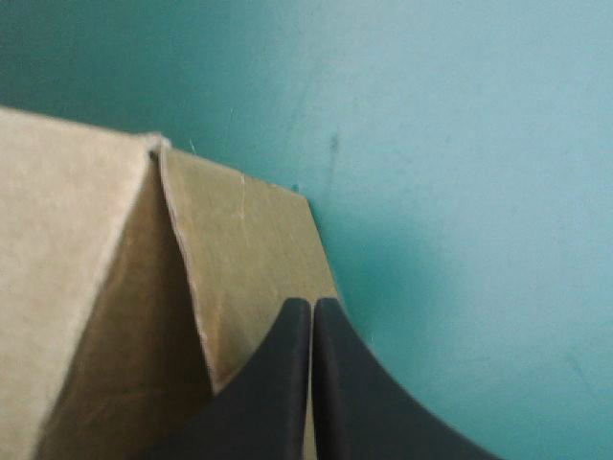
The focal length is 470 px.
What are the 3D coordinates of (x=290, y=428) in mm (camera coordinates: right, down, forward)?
(-2, 31, 66)

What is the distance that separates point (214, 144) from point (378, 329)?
0.513 feet

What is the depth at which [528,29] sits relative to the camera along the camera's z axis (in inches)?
10.87

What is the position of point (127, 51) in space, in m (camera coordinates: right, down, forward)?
(-0.120, -0.106, 0.322)

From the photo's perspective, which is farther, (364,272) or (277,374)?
(364,272)

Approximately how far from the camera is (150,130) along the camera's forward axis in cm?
31.7

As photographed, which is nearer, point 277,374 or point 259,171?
point 277,374

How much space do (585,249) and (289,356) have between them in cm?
23.7

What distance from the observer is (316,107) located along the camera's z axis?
0.298 m

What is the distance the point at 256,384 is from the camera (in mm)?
79

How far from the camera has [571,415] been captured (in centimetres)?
26.3

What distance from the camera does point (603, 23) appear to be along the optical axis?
0.269 meters

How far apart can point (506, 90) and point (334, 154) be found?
10.6 cm

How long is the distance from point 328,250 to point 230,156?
3.46 inches

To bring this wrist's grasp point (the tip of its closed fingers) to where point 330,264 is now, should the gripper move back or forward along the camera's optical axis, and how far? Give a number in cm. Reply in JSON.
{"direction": "forward", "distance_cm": 16.9}

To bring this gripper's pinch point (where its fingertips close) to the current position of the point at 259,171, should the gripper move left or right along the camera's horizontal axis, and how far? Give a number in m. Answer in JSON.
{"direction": "left", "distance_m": 0.031}

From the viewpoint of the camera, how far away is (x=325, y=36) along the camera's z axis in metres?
0.299

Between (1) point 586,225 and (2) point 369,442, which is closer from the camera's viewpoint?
(2) point 369,442

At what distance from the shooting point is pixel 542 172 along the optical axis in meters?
0.271

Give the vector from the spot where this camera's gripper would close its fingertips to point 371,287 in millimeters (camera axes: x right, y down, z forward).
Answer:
(38, 16, 164)

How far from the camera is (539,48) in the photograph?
0.901 ft

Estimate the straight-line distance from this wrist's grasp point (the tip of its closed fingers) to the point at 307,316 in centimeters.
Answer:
1.7

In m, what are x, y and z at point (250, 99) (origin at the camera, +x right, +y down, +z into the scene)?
(-0.036, -0.070, 0.306)

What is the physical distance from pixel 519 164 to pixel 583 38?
0.079 metres

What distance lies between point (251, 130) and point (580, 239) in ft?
0.668
